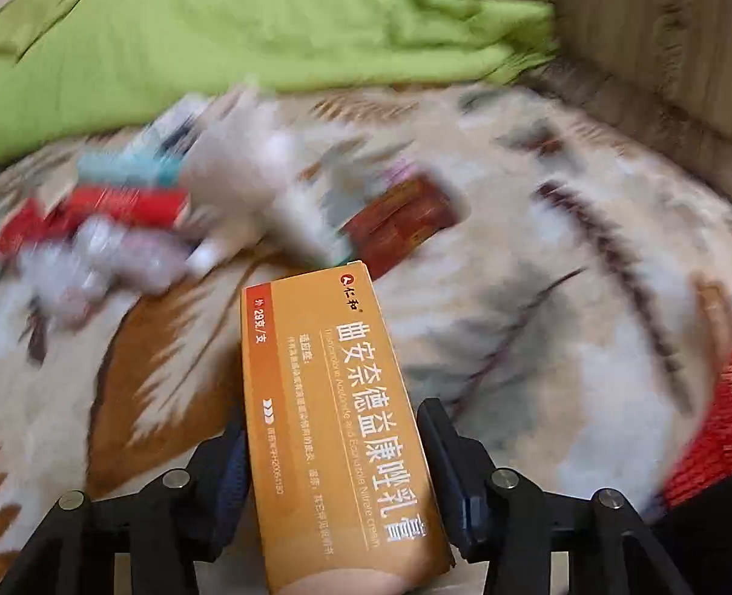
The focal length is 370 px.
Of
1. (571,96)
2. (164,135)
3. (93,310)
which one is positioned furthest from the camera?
(571,96)

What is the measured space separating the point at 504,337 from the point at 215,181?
15.8 cm

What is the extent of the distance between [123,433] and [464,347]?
15.3 cm

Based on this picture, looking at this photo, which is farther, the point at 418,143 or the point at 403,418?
the point at 418,143

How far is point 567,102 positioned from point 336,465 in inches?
28.96

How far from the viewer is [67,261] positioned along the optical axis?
146 mm

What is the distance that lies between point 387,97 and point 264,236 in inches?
14.14

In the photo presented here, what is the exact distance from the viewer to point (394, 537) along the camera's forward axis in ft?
0.235

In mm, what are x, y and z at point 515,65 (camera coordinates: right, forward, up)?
(303, 593, 460)

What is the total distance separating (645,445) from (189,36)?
2.205 ft

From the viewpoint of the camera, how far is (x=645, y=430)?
14.4 centimetres

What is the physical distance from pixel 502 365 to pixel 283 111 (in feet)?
1.297

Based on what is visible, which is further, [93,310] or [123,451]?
[93,310]

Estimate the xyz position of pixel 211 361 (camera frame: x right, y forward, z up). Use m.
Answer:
(-0.068, 0.152, -0.028)

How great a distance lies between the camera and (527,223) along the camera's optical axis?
0.812ft

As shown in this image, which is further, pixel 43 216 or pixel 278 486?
pixel 43 216

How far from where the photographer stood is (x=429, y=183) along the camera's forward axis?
198 mm

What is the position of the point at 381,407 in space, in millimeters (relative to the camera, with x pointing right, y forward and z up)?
(4, 94, -29)

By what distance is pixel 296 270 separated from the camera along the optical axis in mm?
201

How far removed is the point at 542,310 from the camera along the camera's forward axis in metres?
0.185

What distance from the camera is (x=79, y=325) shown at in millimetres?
158

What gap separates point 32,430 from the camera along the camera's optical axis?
11.0cm

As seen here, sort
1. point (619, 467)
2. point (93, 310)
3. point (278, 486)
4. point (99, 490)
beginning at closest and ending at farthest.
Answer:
point (278, 486) → point (99, 490) → point (619, 467) → point (93, 310)
